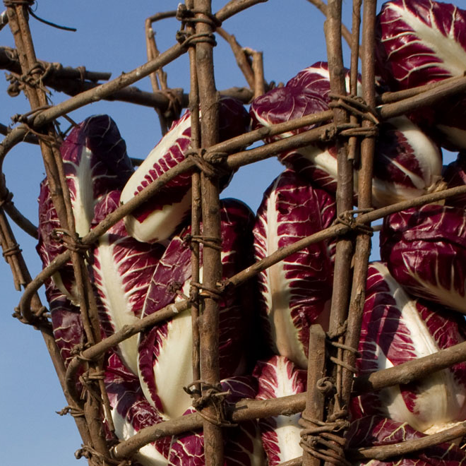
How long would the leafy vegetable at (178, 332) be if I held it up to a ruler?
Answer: 0.17 m
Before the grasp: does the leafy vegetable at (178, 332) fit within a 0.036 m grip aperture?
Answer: no
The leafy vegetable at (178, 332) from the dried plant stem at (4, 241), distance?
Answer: 0.26 m
